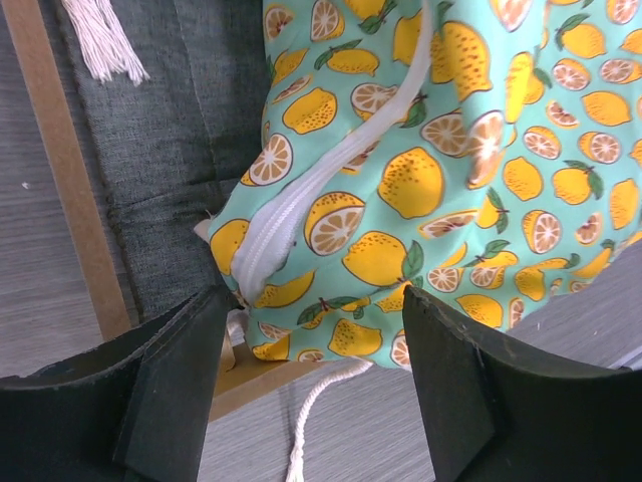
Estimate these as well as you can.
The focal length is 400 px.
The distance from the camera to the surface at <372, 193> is 5.1 inches.
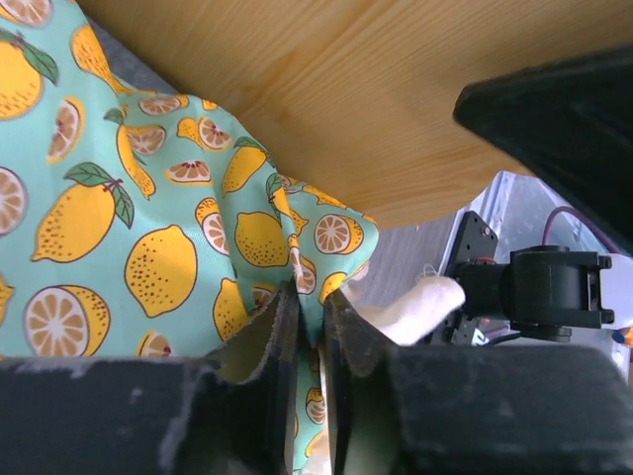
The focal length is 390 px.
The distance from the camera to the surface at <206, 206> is 5.9 inches.
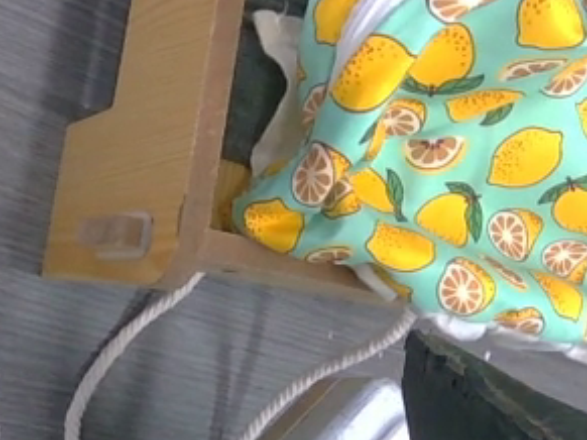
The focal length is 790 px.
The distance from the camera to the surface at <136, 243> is 9.0 inches.
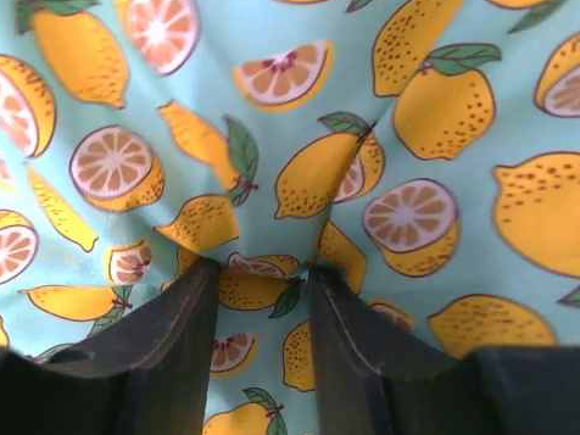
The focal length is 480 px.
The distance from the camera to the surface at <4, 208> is 5.2 inches.
